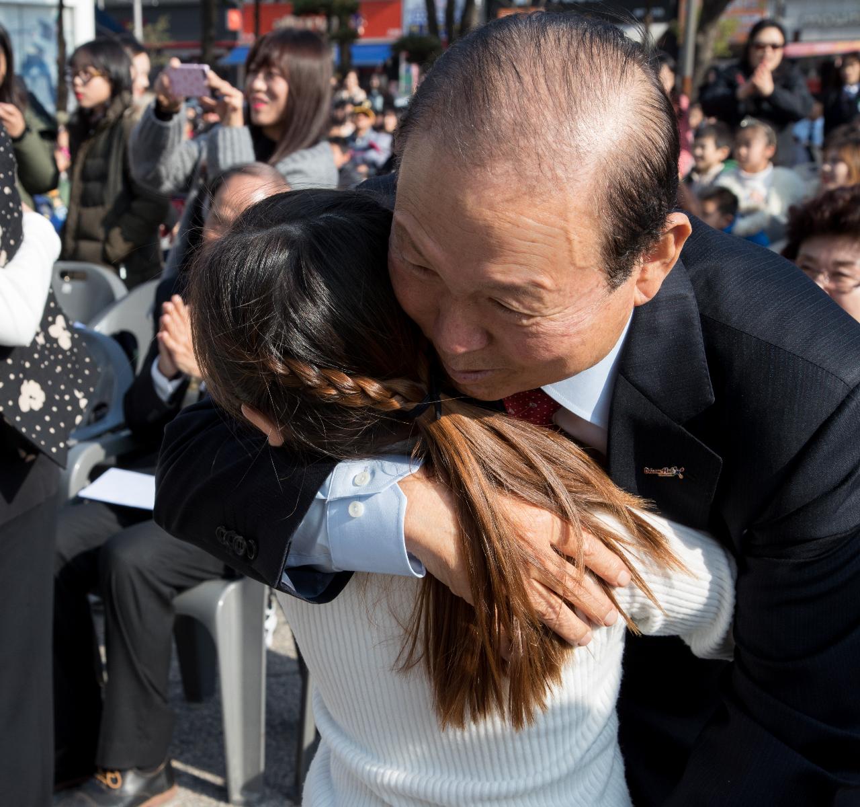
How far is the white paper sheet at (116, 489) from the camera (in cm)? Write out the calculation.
Opposite edges: (79, 491), (154, 505)
True size: about 24.6 cm
Apparent size = sqrt((154 - 79)^2 + (505 - 491)^2) = 76 px
Focal length: about 950 px
Distance = focal length * true size / apparent size = 950 * 24.6 / 76 = 307.5 cm
